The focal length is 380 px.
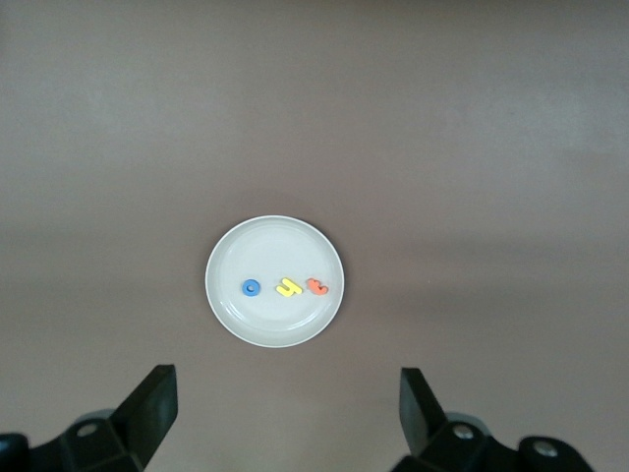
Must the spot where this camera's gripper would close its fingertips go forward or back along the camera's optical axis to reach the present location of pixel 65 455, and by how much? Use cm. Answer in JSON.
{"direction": "back", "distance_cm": 6.7}

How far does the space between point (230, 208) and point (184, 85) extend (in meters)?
0.179

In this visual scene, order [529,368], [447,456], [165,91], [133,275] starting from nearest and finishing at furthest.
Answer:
[447,456] < [165,91] < [133,275] < [529,368]

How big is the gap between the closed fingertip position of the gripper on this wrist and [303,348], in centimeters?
44.4

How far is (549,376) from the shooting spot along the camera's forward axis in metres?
0.606

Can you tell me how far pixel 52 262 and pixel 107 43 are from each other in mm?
321

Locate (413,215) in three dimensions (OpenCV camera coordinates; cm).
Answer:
(14.0, -3.2, 55.4)

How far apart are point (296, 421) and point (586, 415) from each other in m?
0.477

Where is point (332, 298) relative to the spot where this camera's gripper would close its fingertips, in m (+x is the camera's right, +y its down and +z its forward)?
(0.034, 0.030, 0.399)

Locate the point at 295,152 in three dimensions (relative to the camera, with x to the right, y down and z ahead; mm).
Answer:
(-30, -119, 534)

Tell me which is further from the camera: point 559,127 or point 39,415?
point 39,415

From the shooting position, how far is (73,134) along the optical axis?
52.5 centimetres

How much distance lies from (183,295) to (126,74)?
32.0 cm

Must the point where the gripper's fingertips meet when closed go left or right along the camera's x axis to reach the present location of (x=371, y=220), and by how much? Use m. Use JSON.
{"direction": "right", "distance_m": 0.091}

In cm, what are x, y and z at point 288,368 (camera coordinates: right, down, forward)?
(-4.5, 20.6, 59.9)

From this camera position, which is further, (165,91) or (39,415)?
(39,415)

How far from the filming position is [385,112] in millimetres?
525

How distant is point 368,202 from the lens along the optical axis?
549 millimetres

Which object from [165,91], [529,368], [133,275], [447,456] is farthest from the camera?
[529,368]

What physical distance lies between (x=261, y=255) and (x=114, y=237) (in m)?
0.218

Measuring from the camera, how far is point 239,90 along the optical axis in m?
0.517

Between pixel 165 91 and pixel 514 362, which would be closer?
pixel 165 91

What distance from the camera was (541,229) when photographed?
56.0 cm

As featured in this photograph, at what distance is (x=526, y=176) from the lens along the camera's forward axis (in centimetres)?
54.5

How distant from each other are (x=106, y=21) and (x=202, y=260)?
344mm

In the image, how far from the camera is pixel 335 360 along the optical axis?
1.960 feet

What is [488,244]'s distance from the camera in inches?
22.18
